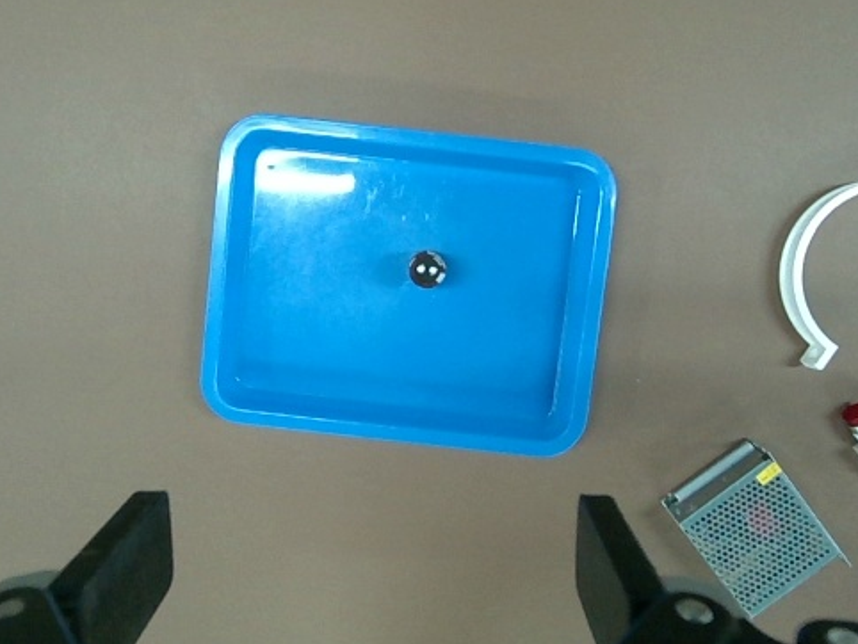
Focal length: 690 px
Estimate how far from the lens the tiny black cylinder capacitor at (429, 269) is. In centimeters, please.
55.6 centimeters
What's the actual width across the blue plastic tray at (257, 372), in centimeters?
33.7 centimeters
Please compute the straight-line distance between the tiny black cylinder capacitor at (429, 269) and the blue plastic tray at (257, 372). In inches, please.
7.4 inches
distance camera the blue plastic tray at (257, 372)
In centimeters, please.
61.5 centimeters
